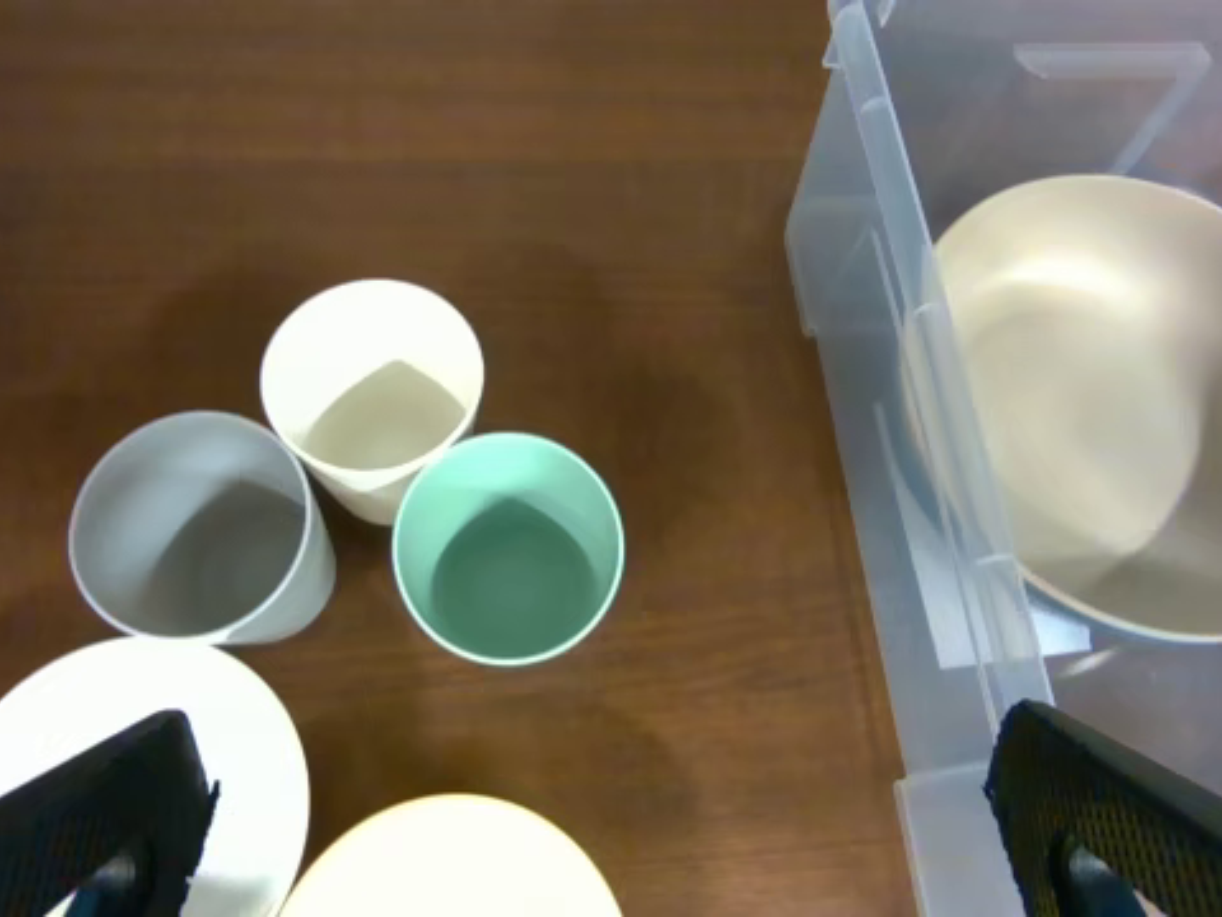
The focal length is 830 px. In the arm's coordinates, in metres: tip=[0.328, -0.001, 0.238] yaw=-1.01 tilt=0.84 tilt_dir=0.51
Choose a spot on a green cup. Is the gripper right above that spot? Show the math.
Green cup: at (507, 536)
Spot straight below the gripper: (560, 779)
Offset right in the image ≈ -0.026 m
Offset up in the image ≈ 0.096 m
Image right, in the arm's axes = (cos(yaw), sin(yaw)) = (cos(-1.01), sin(-1.01)) = (0.532, -0.847)
Image up, in the arm's axes = (-sin(yaw), cos(yaw)) = (0.847, 0.532)
Move = offset right × image right + offset up × image up = -0.026 × (0.532, -0.847) + 0.096 × (0.847, 0.532) = (0.067, 0.073) m
New position = tip + move = (0.328, -0.001) + (0.067, 0.073) = (0.395, 0.072) m
Length of the move = √(0.067² + 0.073²) = 0.099 m
Lined up (within 0.02 m)? 0.099 ≥ 0.02, so no
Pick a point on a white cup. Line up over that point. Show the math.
White cup: at (370, 365)
Spot straight below the gripper: (560, 779)
Offset right in the image ≈ -0.084 m
Offset up in the image ≈ 0.156 m
Image right, in the arm's axes = (cos(yaw), sin(yaw)) = (cos(-1.01), sin(-1.01)) = (0.532, -0.847)
Image up, in the arm's axes = (-sin(yaw), cos(yaw)) = (0.847, 0.532)
Move = offset right × image right + offset up × image up = -0.084 × (0.532, -0.847) + 0.156 × (0.847, 0.532) = (0.087, 0.154) m
New position = tip + move = (0.328, -0.001) + (0.087, 0.154) = (0.415, 0.153) m
Length of the move = √(0.087² + 0.154²) = 0.177 m
Lined up to begin with (within 0.02 m)? 0.177 ≥ 0.02, so no
